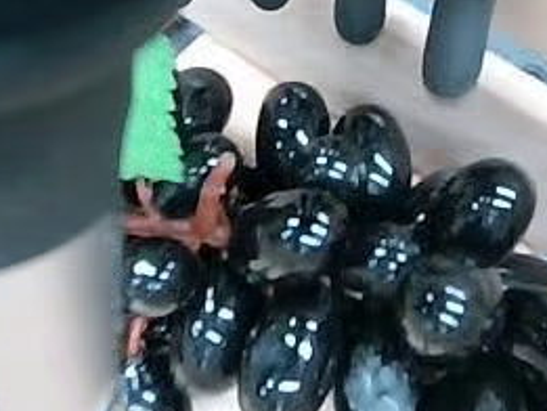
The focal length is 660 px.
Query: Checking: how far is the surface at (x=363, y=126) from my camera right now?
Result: Its depth is about 175 mm.
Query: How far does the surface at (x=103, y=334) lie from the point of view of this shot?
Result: Depth: 79 mm.
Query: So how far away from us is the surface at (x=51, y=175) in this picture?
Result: It's roughly 60 mm from the lens.
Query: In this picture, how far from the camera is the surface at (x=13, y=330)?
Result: It's roughly 69 mm from the lens.
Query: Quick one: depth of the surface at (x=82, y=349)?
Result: I'd estimate 76 mm.
